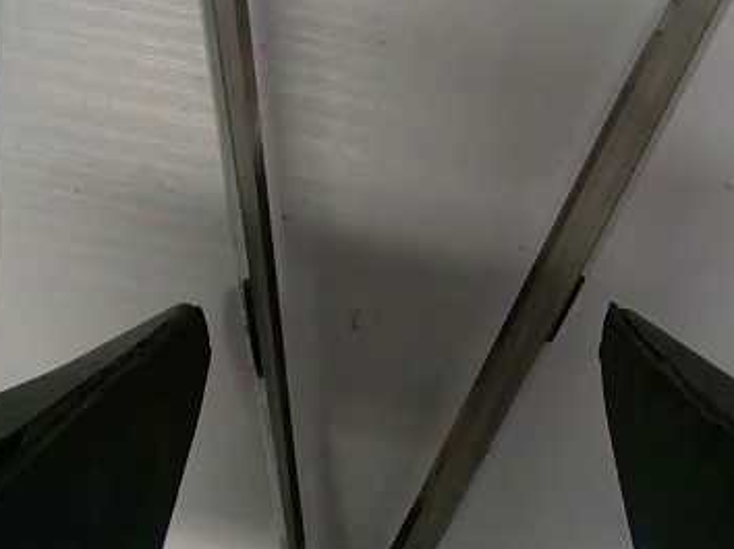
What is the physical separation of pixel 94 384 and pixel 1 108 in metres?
0.07

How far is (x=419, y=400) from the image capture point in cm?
17.0

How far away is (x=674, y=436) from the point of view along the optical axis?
4.08 inches

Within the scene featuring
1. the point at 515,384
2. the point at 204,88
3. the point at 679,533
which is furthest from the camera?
the point at 515,384

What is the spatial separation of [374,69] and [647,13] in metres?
0.05

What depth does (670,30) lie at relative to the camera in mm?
134

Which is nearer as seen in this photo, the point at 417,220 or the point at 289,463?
the point at 417,220

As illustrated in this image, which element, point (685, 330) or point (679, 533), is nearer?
point (679, 533)

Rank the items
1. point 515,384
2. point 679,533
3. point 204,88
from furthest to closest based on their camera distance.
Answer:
point 515,384 > point 204,88 > point 679,533

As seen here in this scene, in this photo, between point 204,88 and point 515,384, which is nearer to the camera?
point 204,88

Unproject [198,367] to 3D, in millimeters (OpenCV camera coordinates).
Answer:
(-30, 16, 148)

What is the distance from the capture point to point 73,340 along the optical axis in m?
0.17

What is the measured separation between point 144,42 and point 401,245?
0.06 metres

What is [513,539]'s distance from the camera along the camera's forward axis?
0.18m

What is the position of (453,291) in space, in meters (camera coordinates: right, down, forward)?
(0.017, 0.003, 0.159)

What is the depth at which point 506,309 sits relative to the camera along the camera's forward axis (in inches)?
6.27

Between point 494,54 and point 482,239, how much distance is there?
0.04m

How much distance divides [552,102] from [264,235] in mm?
59

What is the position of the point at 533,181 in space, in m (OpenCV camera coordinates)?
(0.031, -0.017, 0.148)

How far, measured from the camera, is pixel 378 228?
0.507 feet

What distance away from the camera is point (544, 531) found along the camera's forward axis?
18.2cm

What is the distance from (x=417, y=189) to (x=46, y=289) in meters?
0.08

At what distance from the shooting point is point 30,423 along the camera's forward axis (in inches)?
3.67
